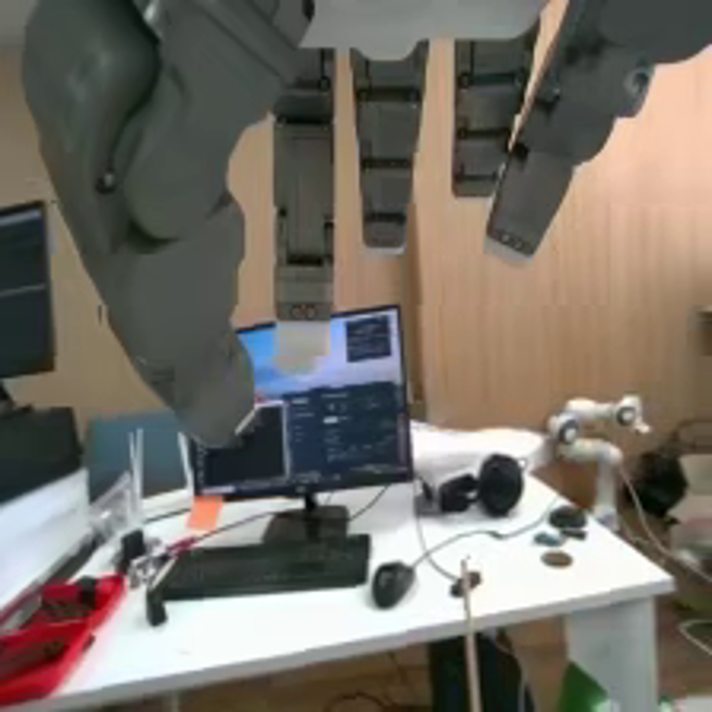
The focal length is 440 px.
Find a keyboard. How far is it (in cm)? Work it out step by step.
Position in the image: (294, 567)
Opposite edges: (165, 577), (368, 560)
Size in the image = √((368 - 165)² + (577 - 560)²) = 204 px
Real size ≈ 43.0 cm
Depth = focal length · real size / size in the image = 440 · 43.0 / 204 = 92.7 cm
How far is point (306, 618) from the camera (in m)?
0.758
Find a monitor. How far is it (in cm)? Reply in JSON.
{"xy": [27, 294], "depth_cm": 106.1}
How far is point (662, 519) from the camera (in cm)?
264.6
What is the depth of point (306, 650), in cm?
68.7
